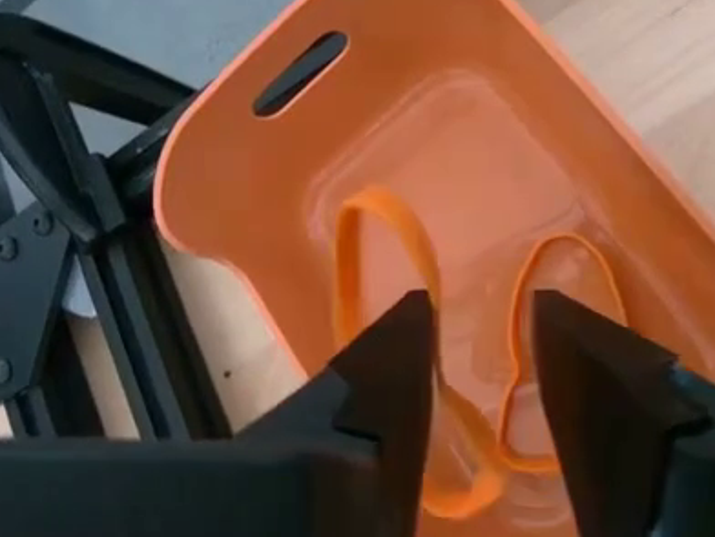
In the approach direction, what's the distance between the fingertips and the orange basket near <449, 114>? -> 9.0cm or so.
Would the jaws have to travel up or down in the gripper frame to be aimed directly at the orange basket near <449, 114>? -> Move the gripper up.
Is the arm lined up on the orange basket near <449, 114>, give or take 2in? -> yes
